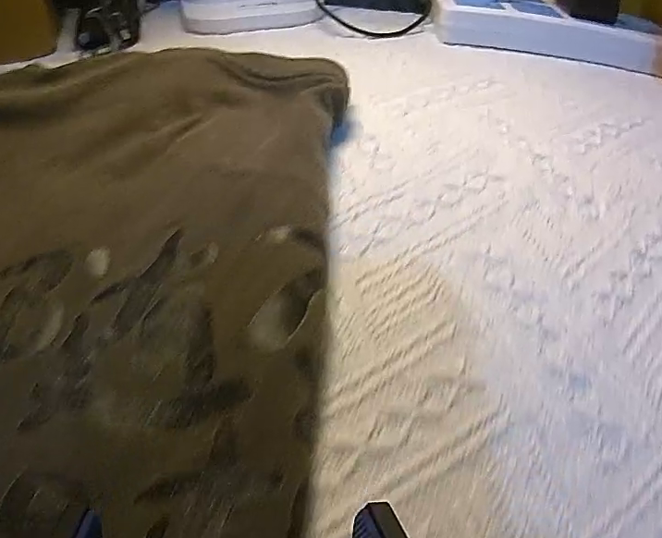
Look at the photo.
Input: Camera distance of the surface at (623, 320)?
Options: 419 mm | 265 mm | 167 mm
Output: 167 mm
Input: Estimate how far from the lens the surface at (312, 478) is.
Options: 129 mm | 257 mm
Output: 129 mm
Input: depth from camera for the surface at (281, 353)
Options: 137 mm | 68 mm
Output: 137 mm
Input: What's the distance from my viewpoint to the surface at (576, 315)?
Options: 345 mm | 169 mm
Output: 169 mm
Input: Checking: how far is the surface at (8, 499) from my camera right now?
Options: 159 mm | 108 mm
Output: 108 mm
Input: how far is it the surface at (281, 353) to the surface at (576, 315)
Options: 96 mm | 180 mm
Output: 96 mm
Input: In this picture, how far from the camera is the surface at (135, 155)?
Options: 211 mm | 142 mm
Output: 211 mm
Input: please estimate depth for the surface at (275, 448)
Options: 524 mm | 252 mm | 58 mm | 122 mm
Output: 122 mm
